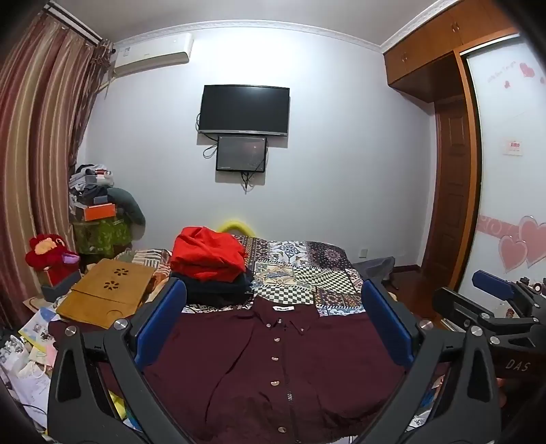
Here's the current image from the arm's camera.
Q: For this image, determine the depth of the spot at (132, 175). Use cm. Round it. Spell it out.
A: one hundred fifty-five centimetres
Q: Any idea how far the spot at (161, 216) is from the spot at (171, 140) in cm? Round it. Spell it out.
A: sixty-seven centimetres
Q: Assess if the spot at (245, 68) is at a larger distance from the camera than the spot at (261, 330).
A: yes
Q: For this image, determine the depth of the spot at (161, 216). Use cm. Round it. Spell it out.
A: one hundred sixty-six centimetres
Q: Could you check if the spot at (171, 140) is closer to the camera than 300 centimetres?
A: yes
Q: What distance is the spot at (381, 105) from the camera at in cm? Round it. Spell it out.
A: one hundred sixty-six centimetres
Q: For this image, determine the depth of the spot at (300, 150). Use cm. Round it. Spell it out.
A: one hundred sixty-eight centimetres
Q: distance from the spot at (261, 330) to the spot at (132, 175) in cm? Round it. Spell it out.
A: one hundred seventy-nine centimetres
